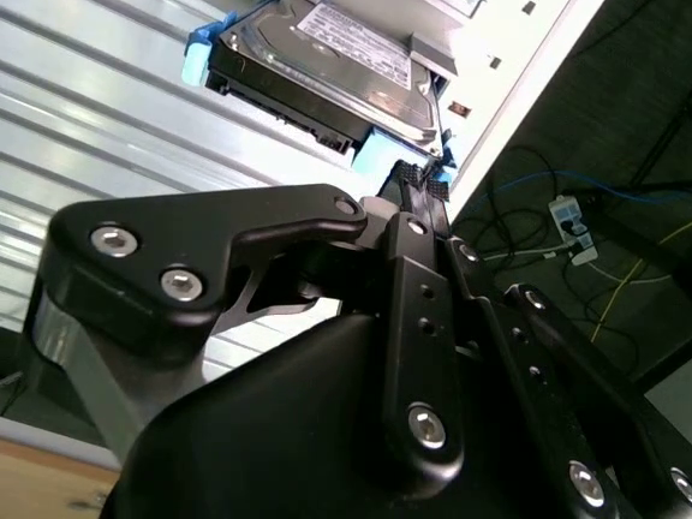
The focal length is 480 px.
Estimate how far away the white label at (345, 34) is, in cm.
25.0
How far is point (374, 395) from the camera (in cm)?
7.2
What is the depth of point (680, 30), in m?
1.026
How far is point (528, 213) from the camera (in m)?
1.305
